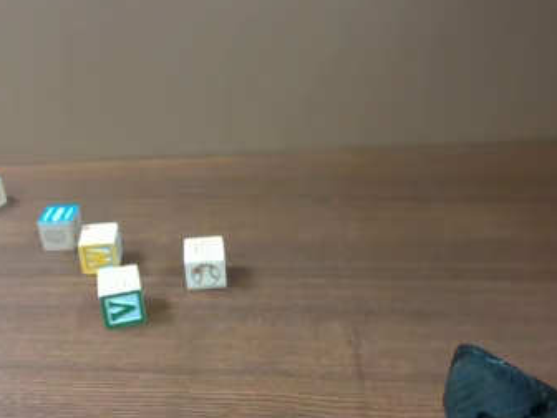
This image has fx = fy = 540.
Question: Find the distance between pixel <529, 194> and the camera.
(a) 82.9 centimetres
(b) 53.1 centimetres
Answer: (b) 53.1 centimetres

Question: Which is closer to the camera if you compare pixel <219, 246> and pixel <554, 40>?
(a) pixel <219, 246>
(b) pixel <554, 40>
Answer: (a) pixel <219, 246>

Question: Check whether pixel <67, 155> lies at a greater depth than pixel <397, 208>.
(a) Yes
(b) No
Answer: (a) Yes

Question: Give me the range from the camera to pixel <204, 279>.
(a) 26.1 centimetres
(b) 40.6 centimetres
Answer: (b) 40.6 centimetres

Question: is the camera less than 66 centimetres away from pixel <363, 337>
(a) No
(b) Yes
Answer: (b) Yes

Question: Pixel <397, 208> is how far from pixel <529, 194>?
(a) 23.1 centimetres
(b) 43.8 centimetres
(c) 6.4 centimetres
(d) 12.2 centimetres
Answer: (d) 12.2 centimetres

